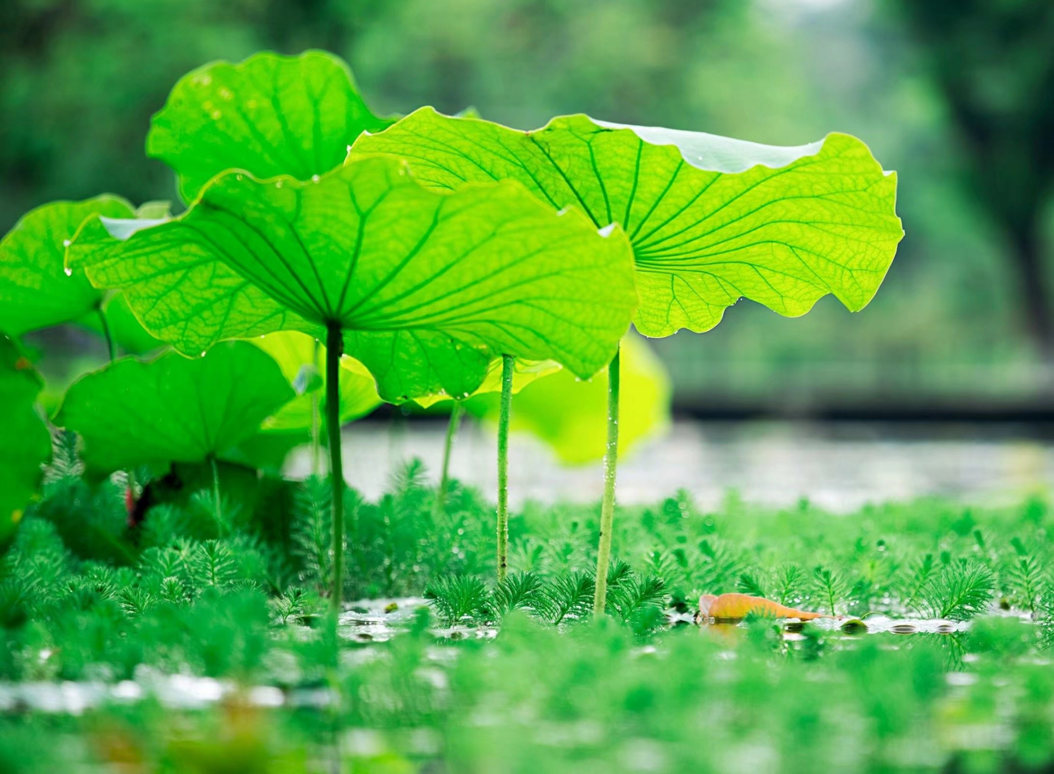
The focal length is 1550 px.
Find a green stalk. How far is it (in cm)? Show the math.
Location: (334, 456)
Edges: (332, 323), (338, 614)
Size in the image = sqrt((338 - 332)**2 + (614 - 323)**2) = 291 px
Real size ~ 20.3 cm
Depth = focal length * real size / size in the image = 1550 * 20.3 / 291 = 108.1 cm
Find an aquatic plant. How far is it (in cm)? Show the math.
Location: (681, 217)
Edges: (352, 146), (891, 260)
Size in the image = sqrt((891 - 352)**2 + (260 - 146)**2) = 551 px
Real size ~ 40.5 cm
Depth = focal length * real size / size in the image = 1550 * 40.5 / 551 = 113.9 cm
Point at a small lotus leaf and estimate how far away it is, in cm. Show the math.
Location: (260, 118)
Edges: (146, 139), (389, 120)
Size in the image = sqrt((389 - 146)**2 + (139 - 120)**2) = 244 px
Real size ~ 23.0 cm
Depth = focal length * real size / size in the image = 1550 * 23.0 / 244 = 146.1 cm
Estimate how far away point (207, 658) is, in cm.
92.1
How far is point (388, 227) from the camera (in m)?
1.027
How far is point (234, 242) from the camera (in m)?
1.046
